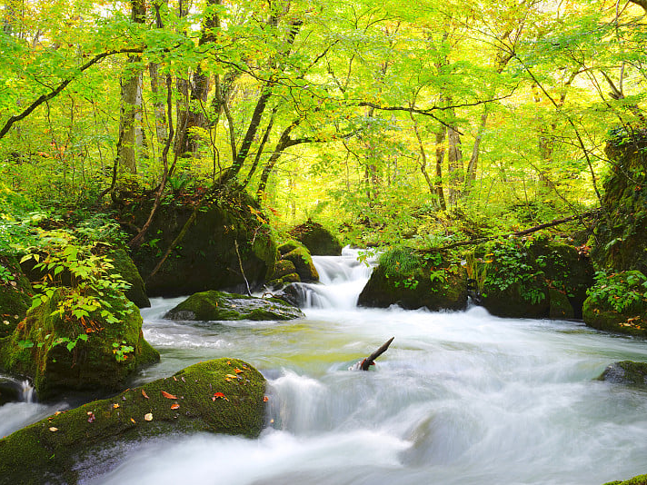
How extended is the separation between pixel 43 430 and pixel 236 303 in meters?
5.38

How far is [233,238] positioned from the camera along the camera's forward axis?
9891 mm

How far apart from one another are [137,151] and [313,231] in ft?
25.5

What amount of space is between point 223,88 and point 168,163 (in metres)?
2.36

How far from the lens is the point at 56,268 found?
10.3 ft

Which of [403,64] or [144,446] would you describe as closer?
[144,446]

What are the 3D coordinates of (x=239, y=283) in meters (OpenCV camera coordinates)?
(-2.22, 1.09, 10.37)

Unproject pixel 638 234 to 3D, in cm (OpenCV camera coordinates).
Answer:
(545, -13, 710)

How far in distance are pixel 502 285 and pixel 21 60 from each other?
29.9 feet

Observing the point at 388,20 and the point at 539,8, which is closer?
the point at 388,20

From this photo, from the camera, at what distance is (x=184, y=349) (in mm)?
5790

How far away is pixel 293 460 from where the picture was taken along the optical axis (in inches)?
138

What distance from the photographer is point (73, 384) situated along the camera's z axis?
3786mm

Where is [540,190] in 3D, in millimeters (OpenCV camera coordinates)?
(6226, -1504, 11696)

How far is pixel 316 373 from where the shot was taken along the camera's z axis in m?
4.99

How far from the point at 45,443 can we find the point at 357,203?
5488mm

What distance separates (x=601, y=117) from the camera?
668 cm

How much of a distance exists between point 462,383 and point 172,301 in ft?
22.8

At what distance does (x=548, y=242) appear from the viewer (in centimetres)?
888

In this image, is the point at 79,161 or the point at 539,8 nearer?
the point at 79,161

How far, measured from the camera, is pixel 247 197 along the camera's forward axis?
1049cm

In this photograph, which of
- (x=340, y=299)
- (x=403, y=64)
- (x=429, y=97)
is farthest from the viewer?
(x=429, y=97)

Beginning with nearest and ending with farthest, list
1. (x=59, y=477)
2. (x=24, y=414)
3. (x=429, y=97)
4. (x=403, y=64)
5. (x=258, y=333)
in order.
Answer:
(x=59, y=477) → (x=24, y=414) → (x=258, y=333) → (x=403, y=64) → (x=429, y=97)
